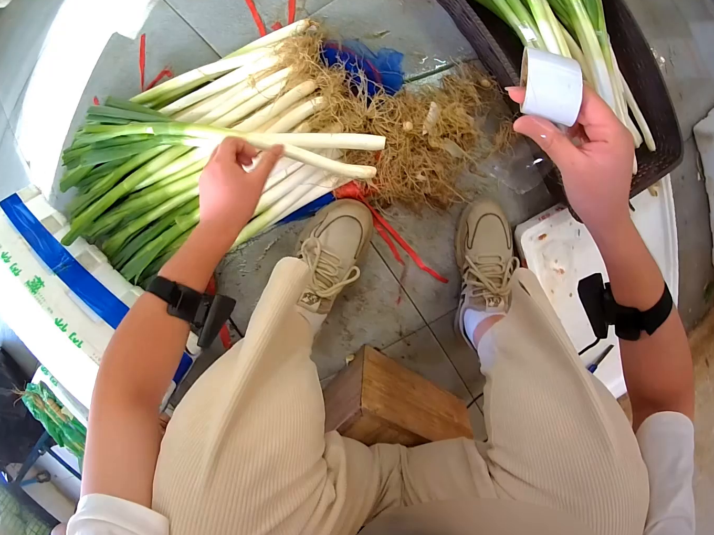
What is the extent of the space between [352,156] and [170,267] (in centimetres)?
30.9

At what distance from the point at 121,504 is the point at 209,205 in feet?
1.060

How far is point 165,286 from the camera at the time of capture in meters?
0.309

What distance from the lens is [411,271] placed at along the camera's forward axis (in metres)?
0.594

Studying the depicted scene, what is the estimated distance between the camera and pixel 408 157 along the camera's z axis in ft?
1.570

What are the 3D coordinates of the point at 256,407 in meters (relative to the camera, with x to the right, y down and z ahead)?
(-0.080, 0.113, 0.236)

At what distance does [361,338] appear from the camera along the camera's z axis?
0.654 metres

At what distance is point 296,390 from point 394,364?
0.394 m

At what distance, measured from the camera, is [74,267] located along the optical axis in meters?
0.438

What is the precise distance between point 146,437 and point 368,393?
1.244ft

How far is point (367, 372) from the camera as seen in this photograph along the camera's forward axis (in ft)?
1.885

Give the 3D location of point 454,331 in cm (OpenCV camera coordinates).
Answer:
(20.1, 12.7, 63.1)

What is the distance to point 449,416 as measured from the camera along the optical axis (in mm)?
602

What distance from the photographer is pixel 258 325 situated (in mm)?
300

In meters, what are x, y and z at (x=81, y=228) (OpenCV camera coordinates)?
(-0.494, -0.084, 0.428)

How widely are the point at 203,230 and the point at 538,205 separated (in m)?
0.564

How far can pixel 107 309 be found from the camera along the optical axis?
1.483 feet

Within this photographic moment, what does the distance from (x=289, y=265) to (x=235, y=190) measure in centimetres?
10.9
